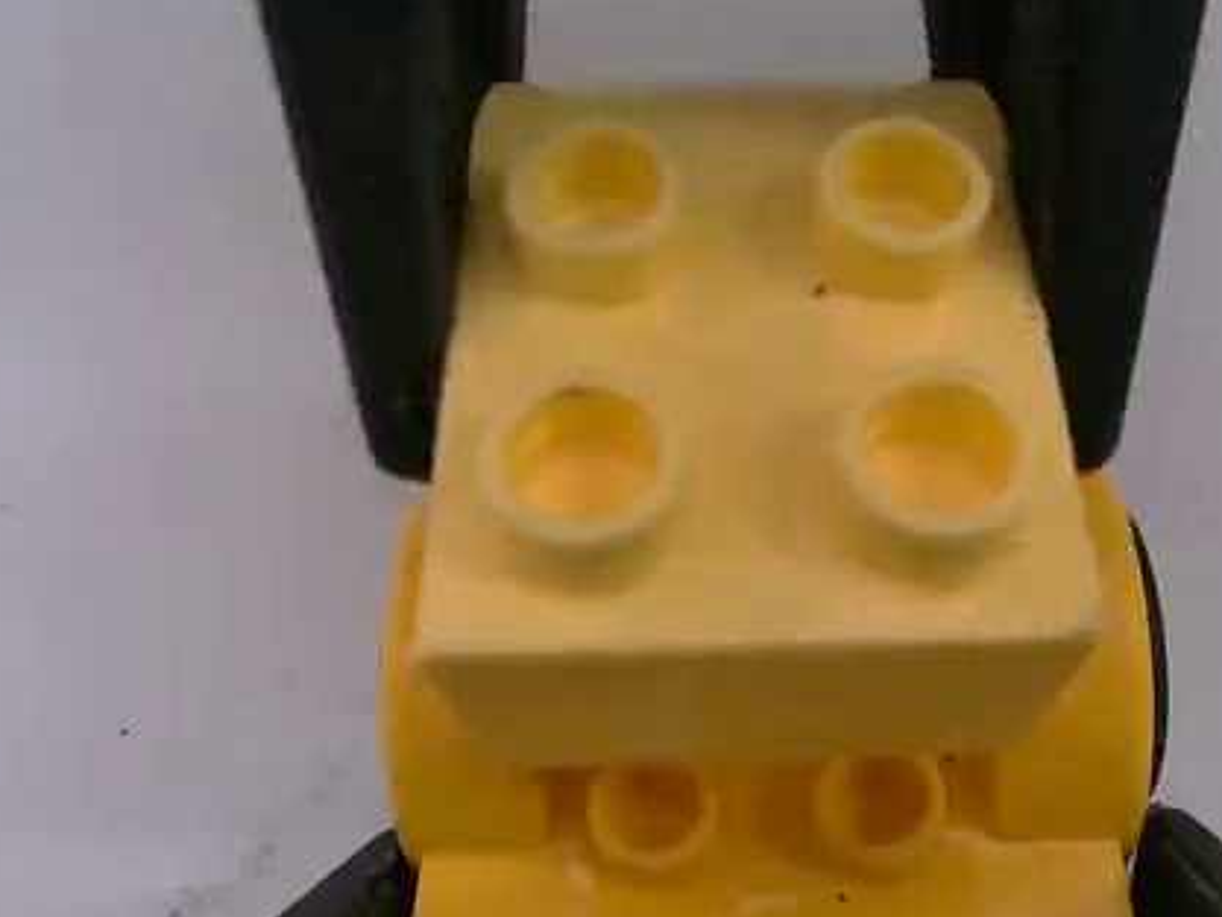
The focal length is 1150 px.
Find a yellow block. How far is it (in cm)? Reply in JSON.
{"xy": [760, 502], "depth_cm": 6.0}
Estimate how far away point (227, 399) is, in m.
0.14
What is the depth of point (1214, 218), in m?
0.15
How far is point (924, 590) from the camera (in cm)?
5.9
